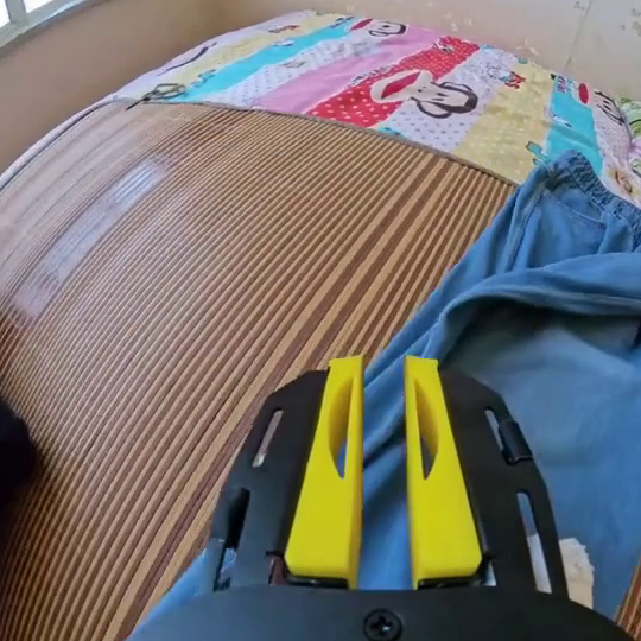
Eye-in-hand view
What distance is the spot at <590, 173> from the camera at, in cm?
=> 33.2 cm or so.
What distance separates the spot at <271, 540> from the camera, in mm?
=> Its depth is about 59 mm.
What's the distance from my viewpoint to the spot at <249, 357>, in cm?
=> It's about 25.4 cm away.
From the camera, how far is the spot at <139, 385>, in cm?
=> Somewhere near 25.1 cm.
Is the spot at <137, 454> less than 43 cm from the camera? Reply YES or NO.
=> YES
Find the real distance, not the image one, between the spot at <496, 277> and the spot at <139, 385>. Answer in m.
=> They're about 0.303 m apart.
